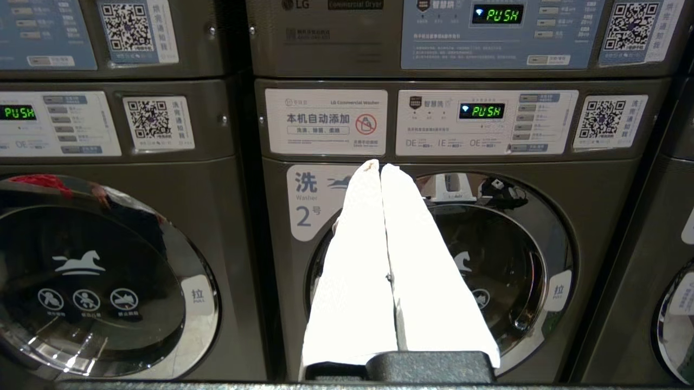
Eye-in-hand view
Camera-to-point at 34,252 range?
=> 68.7 cm.
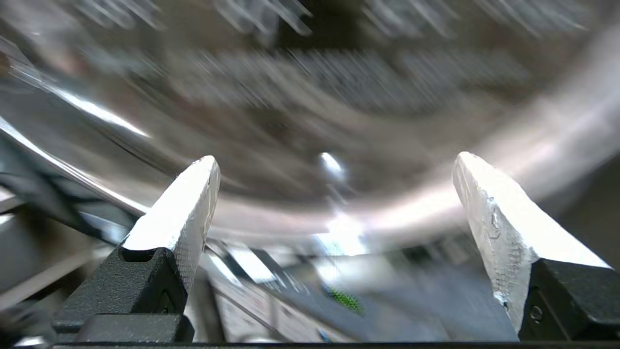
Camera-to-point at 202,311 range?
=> 92.1 cm.
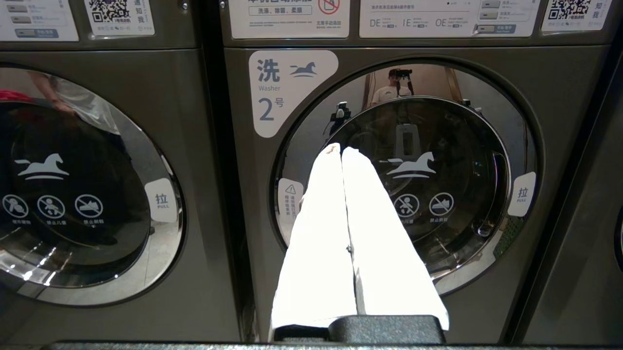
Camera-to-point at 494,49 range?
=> 52.0 cm.
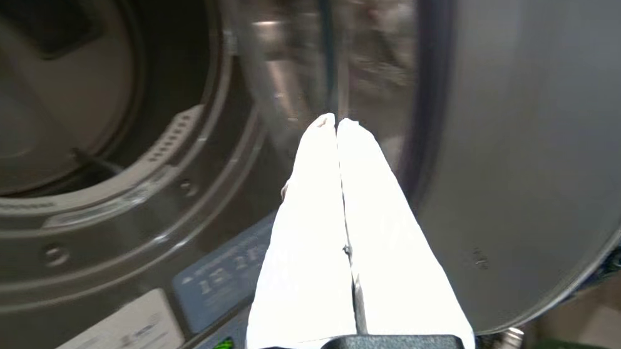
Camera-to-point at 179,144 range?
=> 53.3 cm.
